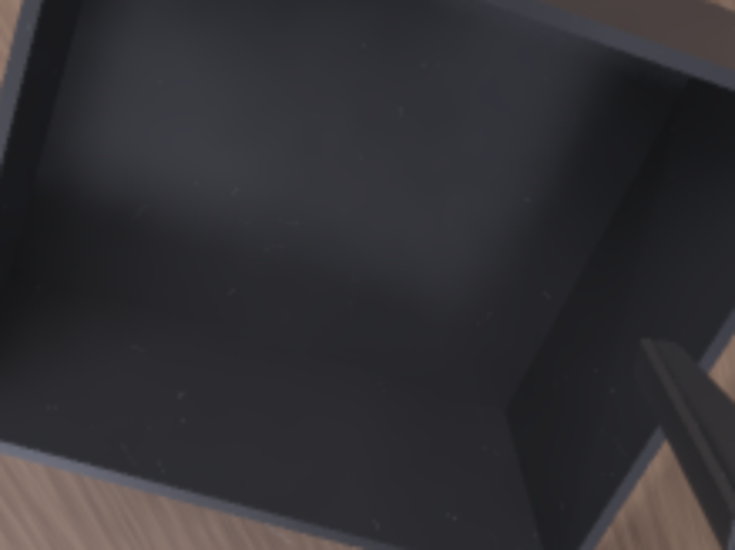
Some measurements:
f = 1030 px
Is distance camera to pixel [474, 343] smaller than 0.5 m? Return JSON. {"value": true}
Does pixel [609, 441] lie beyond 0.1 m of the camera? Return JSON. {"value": true}
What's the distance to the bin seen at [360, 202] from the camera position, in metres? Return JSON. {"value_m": 0.230}
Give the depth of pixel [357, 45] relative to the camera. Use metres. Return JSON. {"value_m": 0.211}
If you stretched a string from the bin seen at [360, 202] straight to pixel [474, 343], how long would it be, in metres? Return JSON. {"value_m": 0.047}
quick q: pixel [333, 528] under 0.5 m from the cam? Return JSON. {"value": true}
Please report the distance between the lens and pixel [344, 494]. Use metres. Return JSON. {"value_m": 0.215}
